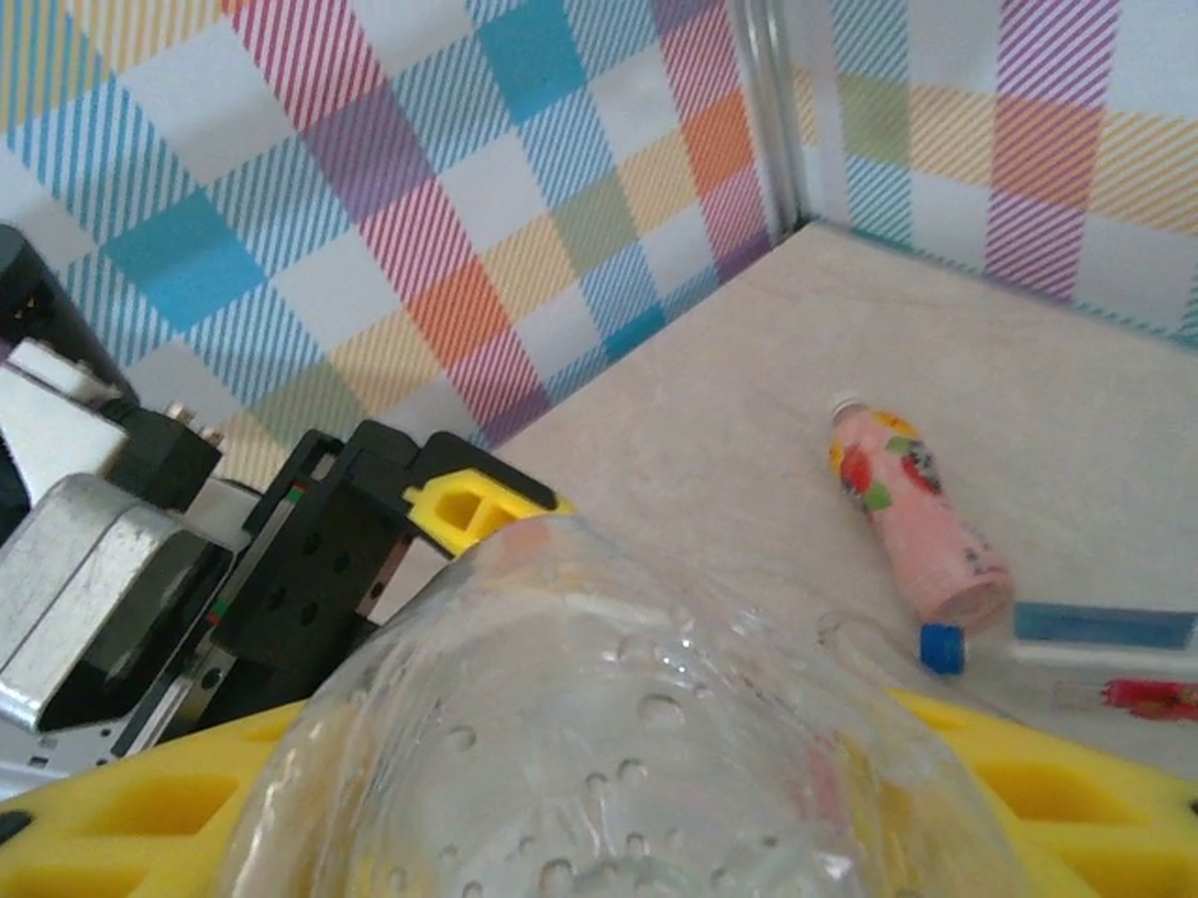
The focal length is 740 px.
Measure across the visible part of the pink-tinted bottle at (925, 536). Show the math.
Physical size: about 19.8 cm
Endpoints: (837, 405), (985, 625)
Size in pixels = sqrt((985 - 837)^2 + (625 - 405)^2) = 265 px
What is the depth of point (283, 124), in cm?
57.9
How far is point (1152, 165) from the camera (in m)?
0.541
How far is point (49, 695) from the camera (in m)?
0.122
